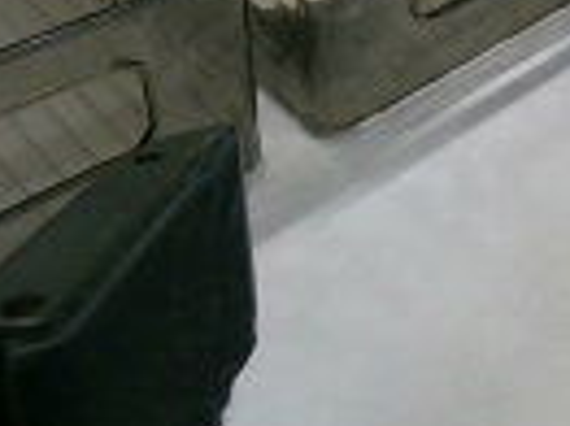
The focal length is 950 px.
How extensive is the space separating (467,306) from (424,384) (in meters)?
0.026

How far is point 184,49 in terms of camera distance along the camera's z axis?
0.243m

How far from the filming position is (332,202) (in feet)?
0.935

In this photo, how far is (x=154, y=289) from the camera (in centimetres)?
8.4

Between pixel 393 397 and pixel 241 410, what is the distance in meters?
0.037

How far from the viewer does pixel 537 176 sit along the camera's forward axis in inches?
11.20

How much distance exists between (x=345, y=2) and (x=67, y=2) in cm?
12.6

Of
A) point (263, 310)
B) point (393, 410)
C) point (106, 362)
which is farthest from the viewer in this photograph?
point (263, 310)

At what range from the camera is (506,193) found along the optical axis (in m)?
0.281

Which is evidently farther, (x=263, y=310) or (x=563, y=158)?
(x=563, y=158)

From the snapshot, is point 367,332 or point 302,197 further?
point 302,197

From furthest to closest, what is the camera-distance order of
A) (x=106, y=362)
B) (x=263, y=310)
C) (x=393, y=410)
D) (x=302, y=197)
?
(x=302, y=197) → (x=263, y=310) → (x=393, y=410) → (x=106, y=362)

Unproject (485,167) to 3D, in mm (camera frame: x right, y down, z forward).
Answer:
(61, -14, 289)

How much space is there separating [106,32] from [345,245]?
0.293ft

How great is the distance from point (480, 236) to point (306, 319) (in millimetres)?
55

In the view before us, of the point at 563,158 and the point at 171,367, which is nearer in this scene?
the point at 171,367

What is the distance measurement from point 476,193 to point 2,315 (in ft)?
0.728

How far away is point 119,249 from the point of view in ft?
0.267

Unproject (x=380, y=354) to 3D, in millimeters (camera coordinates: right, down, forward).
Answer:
(25, 36, 250)

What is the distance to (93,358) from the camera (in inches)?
2.95

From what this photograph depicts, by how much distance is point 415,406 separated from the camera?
9.47 inches

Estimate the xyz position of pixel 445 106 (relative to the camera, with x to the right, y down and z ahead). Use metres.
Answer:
(0.052, -0.034, 0.306)

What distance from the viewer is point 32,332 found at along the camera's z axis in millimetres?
71
